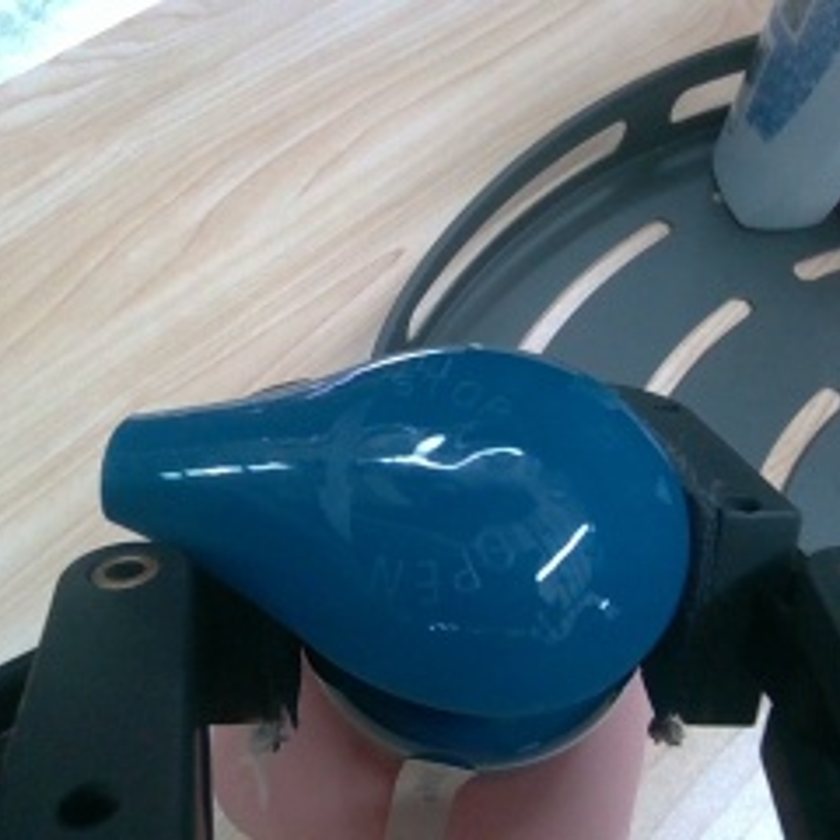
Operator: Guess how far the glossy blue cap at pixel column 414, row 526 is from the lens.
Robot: Its depth is about 0.073 metres.
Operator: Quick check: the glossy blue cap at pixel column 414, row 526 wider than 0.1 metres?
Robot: No
